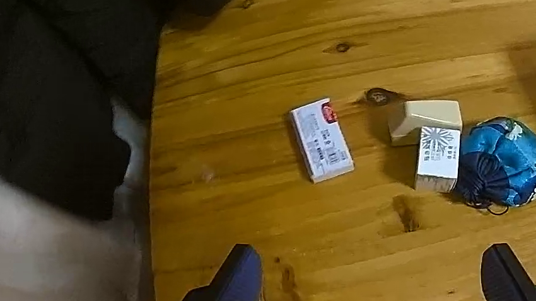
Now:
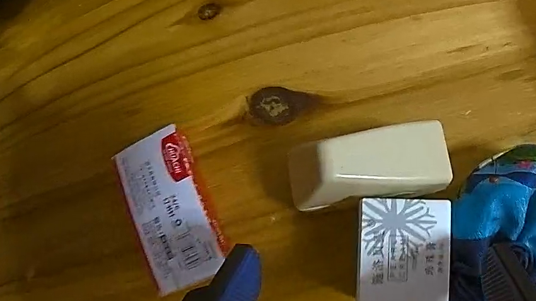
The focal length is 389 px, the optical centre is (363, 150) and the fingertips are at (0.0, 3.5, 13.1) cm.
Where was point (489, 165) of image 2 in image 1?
[481, 123]
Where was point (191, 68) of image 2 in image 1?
[333, 75]
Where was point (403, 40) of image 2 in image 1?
[444, 70]
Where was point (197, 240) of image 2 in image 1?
[337, 150]
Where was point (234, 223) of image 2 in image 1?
[354, 149]
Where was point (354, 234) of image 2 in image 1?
[417, 145]
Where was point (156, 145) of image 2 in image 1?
[318, 106]
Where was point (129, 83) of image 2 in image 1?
[296, 78]
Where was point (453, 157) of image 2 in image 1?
[464, 120]
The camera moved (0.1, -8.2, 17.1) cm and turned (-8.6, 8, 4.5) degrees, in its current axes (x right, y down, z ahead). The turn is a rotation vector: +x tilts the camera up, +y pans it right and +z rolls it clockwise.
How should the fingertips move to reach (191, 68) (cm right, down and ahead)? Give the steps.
In image 1: (333, 75)
Lens distortion: too large to triangulate
Estimated depth ≈ 17.8 cm
Right of the camera ≈ -8.6 cm
Down from the camera ≈ -4.1 cm
Offset = (right, down, depth) - fingertips = (-8.6, -4.1, 17.8) - (0.0, 3.5, 13.1) = (-8.6, -7.6, 4.7) cm
Between the fingers? no
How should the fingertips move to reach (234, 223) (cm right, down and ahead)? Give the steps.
In image 1: (354, 149)
Lens distortion: small
Without the rotation = (354, 149) rotated by (8.6, -8, -4.5) degrees = (296, 93)
Shift in y = 93 - 223 = -130 px
Pixels from centre = 93 - 150 = -57 px
Depth = (focal length * move down - pixels from centre * move ahead) / shift = (389 * (-8.2) - (-57) * 17.1) / (-130) = (-3189.8 - (-974.7)) / (-130) = -2215.1 / (-130) = 17.0 cm
Right of the camera ≈ -6.0 cm
Down from the camera ≈ 3.4 cm
Offset = (right, down, depth) - fingertips = (-6.0, 3.4, 17.0) - (0.0, 3.5, 13.1) = (-6.0, -0.1, 3.9) cm
Between the fingers? no
